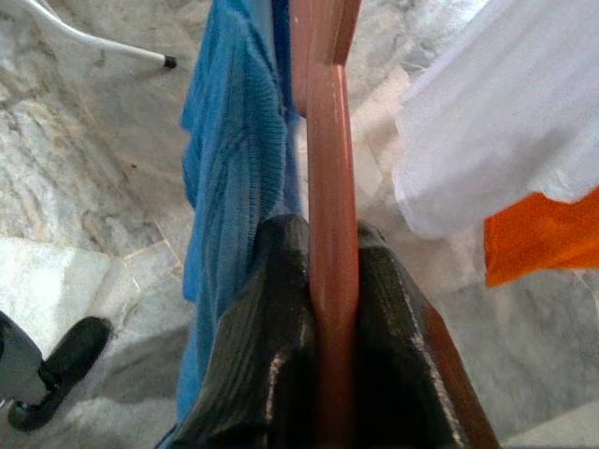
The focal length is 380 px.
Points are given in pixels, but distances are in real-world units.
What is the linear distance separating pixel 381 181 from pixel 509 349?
47.9 cm

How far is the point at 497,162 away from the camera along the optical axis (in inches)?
25.99

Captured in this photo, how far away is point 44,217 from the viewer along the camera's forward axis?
2.481 feet

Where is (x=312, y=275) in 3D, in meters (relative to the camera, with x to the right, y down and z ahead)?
(0.002, 0.009, 0.064)

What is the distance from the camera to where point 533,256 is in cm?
71.6

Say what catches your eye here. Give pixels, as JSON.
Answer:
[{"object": "pink hanger", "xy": [328, 187]}]

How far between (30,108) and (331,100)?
1007mm

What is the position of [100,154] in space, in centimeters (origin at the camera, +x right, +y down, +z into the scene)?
(-43.8, -14.4, 82.5)

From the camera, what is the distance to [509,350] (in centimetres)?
85.2

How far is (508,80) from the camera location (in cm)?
64.4

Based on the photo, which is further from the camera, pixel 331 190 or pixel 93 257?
pixel 93 257

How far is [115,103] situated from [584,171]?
0.918 meters

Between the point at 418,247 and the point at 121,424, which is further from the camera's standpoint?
the point at 418,247

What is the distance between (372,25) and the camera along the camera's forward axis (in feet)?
3.759

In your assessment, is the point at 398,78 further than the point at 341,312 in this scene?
Yes

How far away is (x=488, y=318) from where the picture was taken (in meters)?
0.868

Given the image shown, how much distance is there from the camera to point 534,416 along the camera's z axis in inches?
32.07

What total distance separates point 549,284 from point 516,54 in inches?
22.80
